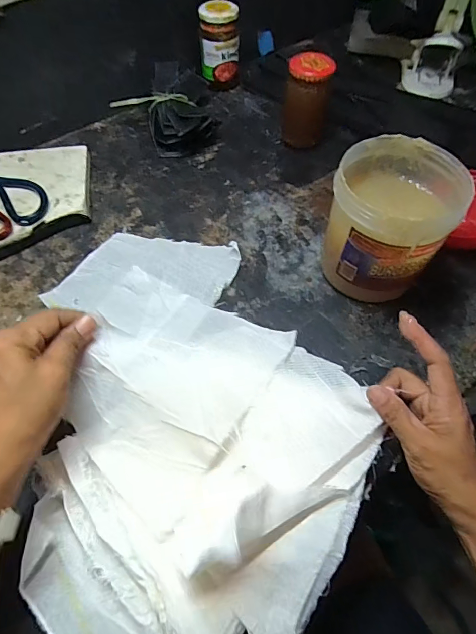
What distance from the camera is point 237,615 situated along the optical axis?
27.3cm

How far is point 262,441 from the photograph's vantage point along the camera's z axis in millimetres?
327

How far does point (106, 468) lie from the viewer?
1.013 ft

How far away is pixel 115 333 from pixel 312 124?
408 mm

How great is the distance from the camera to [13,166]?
523 mm

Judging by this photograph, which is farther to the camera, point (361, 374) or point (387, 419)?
point (361, 374)

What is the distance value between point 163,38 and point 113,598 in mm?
736

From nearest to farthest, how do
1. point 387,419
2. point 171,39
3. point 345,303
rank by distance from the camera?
1. point 387,419
2. point 345,303
3. point 171,39

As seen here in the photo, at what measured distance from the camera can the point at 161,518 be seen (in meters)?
0.29

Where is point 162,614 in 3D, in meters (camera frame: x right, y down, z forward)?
(-0.050, 0.197, 0.263)

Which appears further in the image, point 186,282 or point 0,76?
point 0,76

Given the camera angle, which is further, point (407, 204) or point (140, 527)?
point (407, 204)

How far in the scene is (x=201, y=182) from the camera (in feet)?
1.78

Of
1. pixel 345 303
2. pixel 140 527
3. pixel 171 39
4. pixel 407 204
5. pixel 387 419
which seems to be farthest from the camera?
pixel 171 39

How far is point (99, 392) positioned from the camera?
32.5cm

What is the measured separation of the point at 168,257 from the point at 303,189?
21.0cm

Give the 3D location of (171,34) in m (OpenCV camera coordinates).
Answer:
(-0.107, -0.455, 0.640)

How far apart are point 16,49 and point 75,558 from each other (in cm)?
59.3

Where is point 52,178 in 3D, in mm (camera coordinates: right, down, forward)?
(-238, -178, 509)

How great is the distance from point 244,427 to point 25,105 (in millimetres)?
552

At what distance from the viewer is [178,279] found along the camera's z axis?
0.45 metres

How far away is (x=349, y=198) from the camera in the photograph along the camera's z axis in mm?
350

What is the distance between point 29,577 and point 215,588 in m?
0.13
